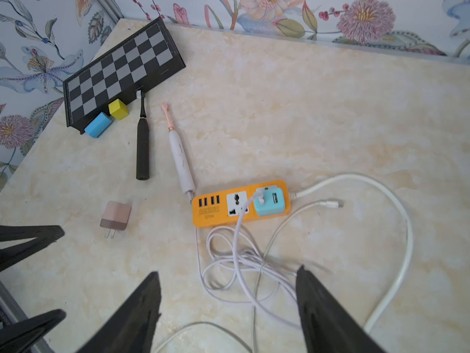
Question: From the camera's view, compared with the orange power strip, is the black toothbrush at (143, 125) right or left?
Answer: Left.

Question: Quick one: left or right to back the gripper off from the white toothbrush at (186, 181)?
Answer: Right.

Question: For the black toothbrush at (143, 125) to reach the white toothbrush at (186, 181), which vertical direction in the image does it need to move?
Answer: Down.

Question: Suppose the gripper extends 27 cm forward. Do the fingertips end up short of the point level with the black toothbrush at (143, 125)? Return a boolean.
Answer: True

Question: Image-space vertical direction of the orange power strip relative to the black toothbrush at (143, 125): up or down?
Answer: Down.

